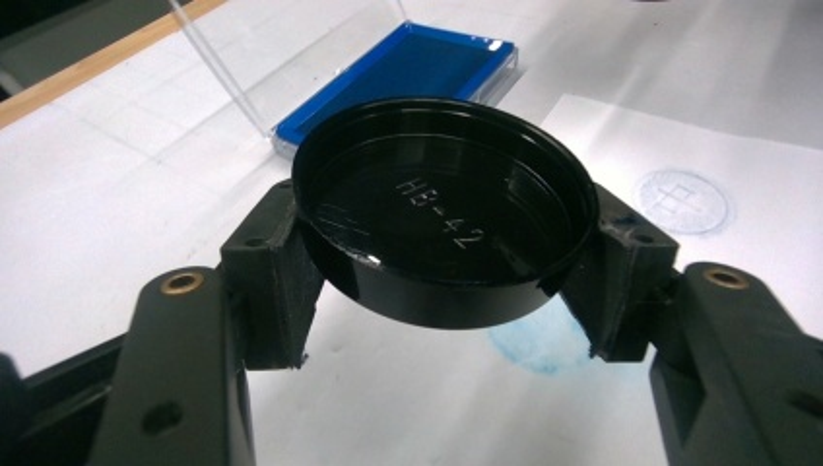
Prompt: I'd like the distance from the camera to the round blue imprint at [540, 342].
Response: Roughly 15.8 cm from the viewpoint.

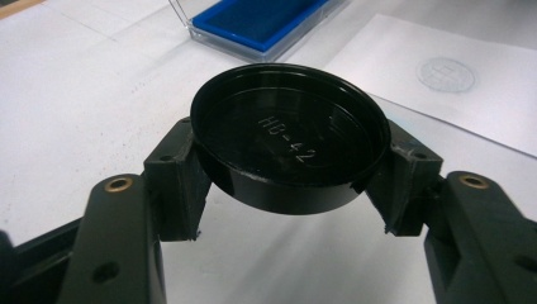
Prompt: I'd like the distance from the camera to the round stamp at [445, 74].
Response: Roughly 19.8 cm from the viewpoint.

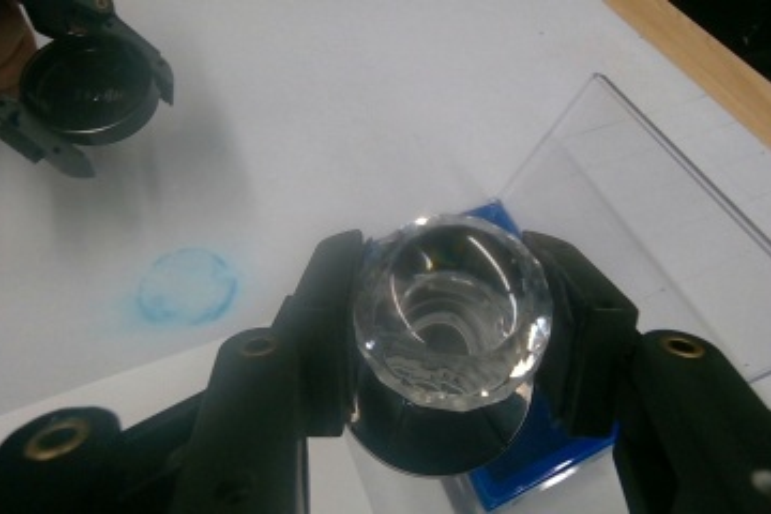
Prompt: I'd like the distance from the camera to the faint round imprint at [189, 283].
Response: Roughly 23.9 cm from the viewpoint.

